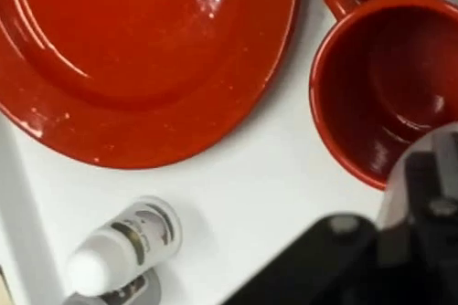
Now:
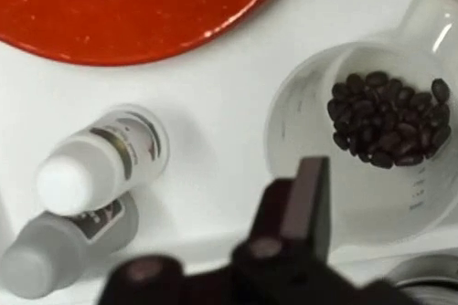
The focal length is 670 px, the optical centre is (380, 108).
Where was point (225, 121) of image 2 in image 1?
[224, 211]
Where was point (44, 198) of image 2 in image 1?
[73, 283]
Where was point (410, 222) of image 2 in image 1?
hidden
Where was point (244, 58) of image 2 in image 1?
[237, 160]
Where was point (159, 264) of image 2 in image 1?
on the gripper
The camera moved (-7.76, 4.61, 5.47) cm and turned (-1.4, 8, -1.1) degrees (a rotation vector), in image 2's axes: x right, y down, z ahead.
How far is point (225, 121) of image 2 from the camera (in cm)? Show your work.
Same point in image 1: (224, 211)
Lens distortion: small
Without the rotation = (224, 211) rotated by (1.4, -8, 1.1) degrees = (120, 194)
Disparity in x = 120 - 225 = -105 px
Pixels from centre = 120 - 380 = -260 px
Depth = (focal length * move right - pixels from centre * move ahead) / disparity = (670 * (-7.76) - (-260) * 5.47) / (-105) = (-5199.2 - (-1422.2)) / (-105) = -3777 / (-105) = 36.0 cm
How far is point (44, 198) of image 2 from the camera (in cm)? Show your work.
Same point in image 1: (73, 283)
Lens distortion: small
Without the rotation = (73, 283) rotated by (1.4, -8, 1.1) degrees = (-50, 271)
Disparity in x = -50 - 44 = -94 px
Pixels from centre = -50 - 380 = -430 px
Depth = (focal length * move right - pixels from centre * move ahead) / disparity = (670 * (-7.76) - (-430) * 5.47) / (-94) = (-5199.2 - (-2352.1)) / (-94) = -2847.1 / (-94) = 30.3 cm
